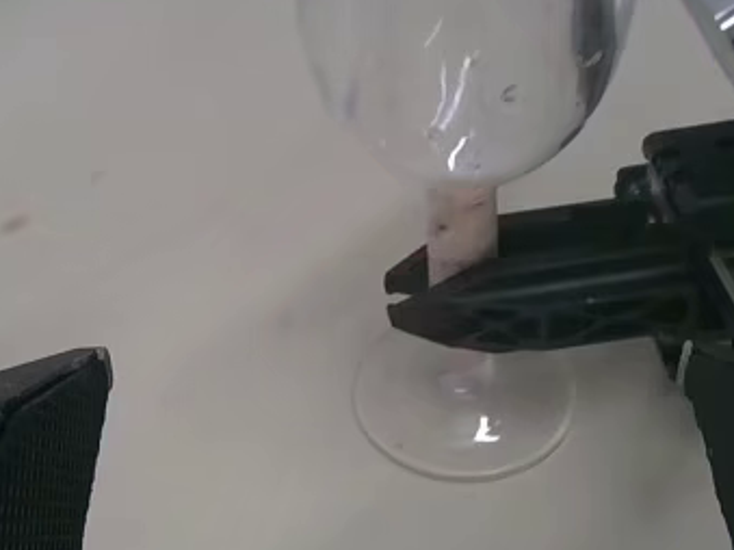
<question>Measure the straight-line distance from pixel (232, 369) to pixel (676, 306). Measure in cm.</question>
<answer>It comes to 14.0 centimeters.</answer>
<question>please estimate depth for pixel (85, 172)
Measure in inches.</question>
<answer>Pixel (85, 172) sits about 14.8 inches away.</answer>
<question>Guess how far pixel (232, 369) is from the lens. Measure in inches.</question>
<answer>That's 11.1 inches.</answer>
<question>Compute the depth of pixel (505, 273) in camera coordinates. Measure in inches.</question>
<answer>8.7 inches, roughly.</answer>
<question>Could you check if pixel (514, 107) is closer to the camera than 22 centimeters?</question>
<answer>yes</answer>
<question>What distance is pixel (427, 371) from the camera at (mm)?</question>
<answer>275 millimeters from the camera.</answer>
